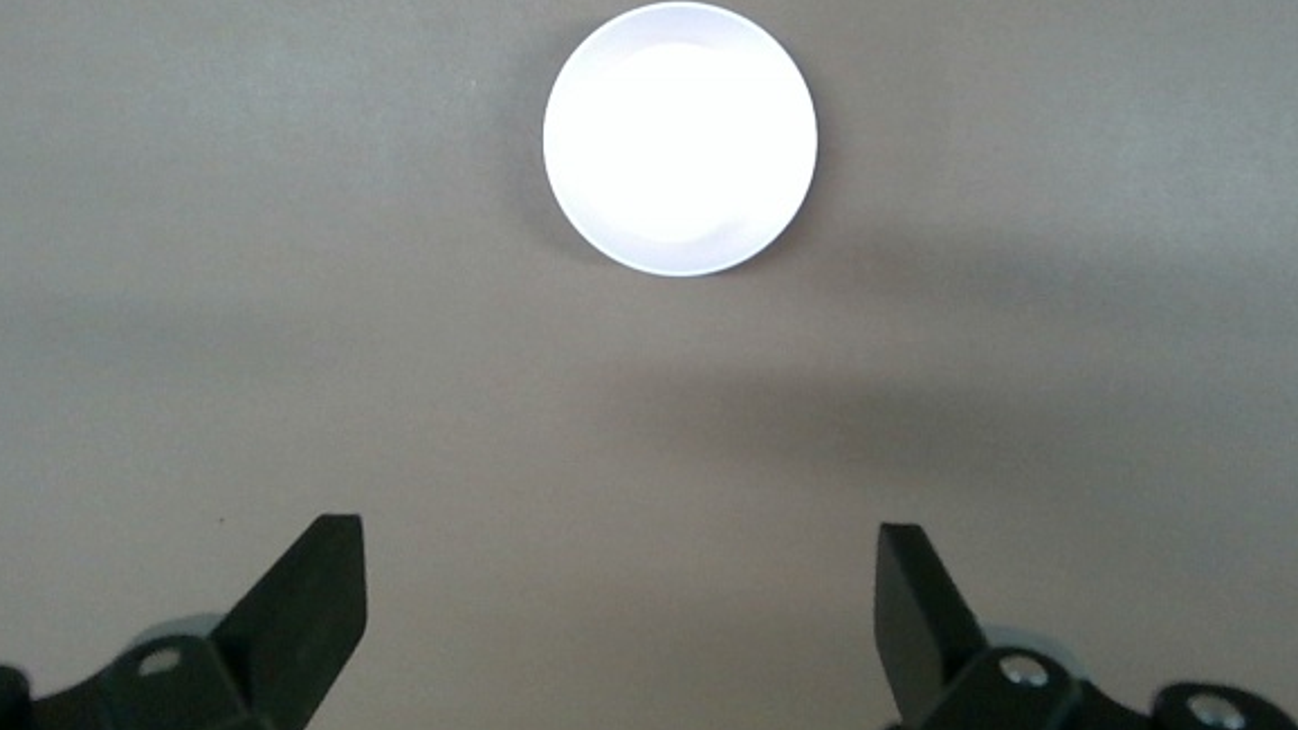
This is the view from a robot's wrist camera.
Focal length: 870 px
The real-world width of the white bowl at pixel x=681, y=133 is close to 12.4 cm.
Seen from the camera, the white bowl at pixel x=681, y=133 lies at a depth of 41.0 cm.
